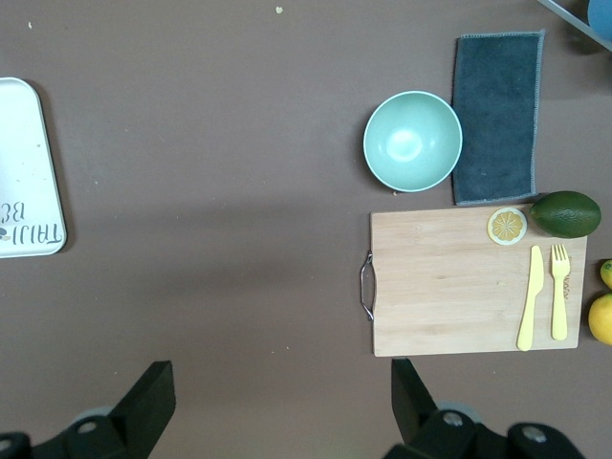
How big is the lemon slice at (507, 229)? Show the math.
Real span ≈ 5.8 cm
Endpoints: (507, 207), (507, 245)
Apparent span = 245 - 207 = 38 px
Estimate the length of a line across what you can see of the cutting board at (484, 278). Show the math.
Real span ≈ 32.7 cm
Endpoints: (375, 284), (584, 274)
Apparent span = √((584 - 375)² + (284 - 274)²) = 209 px
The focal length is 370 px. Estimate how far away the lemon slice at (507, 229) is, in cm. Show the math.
Distance from the camera = focal length · real span / apparent span = 370 · 5.8 / 38 = 56.5 cm
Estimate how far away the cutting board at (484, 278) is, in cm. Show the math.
Distance from the camera = focal length · real span / apparent span = 370 · 32.7 / 209 = 57.9 cm
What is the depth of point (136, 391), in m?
0.123
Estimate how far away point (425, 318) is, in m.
0.591
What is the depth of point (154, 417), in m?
0.130
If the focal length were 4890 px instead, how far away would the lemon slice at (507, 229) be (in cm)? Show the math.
Distance from the camera = focal length · real span / apparent span = 4890 · 5.8 / 38 = 746.4 cm
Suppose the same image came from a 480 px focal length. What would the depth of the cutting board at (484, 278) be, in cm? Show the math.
Distance from the camera = focal length · real span / apparent span = 480 · 32.7 / 209 = 75.1 cm
